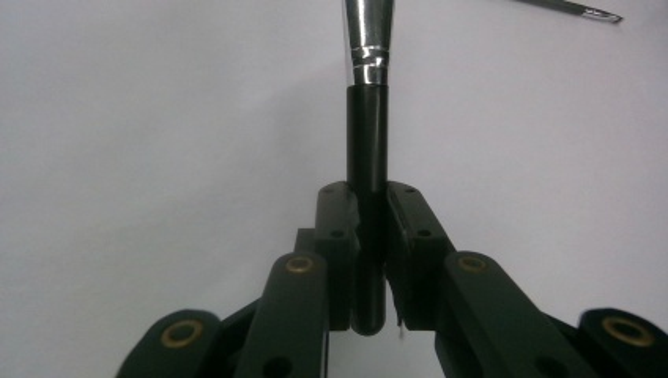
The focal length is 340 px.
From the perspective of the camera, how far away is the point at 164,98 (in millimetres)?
141

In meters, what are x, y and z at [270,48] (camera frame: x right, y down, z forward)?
(-0.030, -0.067, 0.161)

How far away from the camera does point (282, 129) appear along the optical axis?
15.1 cm

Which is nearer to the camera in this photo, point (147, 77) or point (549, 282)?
point (147, 77)

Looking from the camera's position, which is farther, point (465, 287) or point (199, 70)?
point (199, 70)

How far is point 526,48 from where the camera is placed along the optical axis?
0.210 metres

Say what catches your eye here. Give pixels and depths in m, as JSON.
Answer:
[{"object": "handle", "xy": [367, 158], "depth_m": 0.085}]

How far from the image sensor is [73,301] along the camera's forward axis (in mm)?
113

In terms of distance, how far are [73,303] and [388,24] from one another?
0.131 metres

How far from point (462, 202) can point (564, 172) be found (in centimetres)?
7.3

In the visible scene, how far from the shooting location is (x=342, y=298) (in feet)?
0.235

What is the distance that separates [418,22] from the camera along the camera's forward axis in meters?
0.191

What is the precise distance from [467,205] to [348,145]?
0.333 ft

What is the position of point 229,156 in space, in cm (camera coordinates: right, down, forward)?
(-4.3, -1.3, 14.1)

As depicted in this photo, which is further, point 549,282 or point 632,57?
point 632,57

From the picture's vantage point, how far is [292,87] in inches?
6.23

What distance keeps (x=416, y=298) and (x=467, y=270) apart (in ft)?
0.044

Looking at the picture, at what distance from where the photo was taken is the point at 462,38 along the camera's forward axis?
0.197 metres
